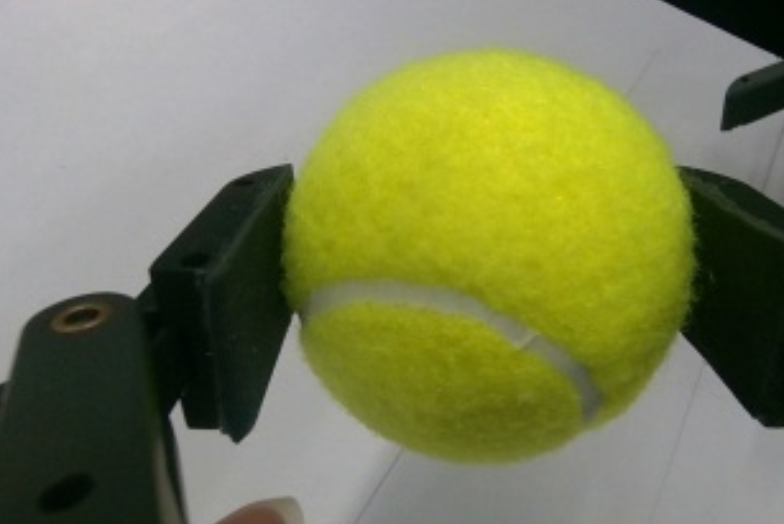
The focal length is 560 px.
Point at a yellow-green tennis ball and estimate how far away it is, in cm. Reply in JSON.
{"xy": [486, 251], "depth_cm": 5.9}
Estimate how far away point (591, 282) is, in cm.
6.1
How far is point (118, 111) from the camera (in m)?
0.259
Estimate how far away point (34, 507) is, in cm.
4.8
